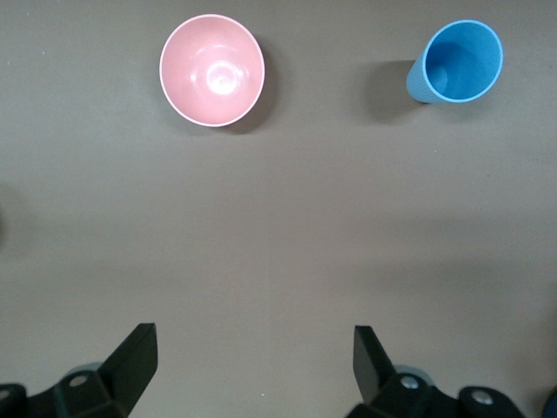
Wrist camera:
How far are the gripper fingertips from the pink bowl at (211, 70)? Round it. Say it as you would aloud.
forty centimetres
How far would the fingers have to move in a straight line to touch the blue cup at (459, 65)? Round it. Say it as you would aloud.
forty-two centimetres
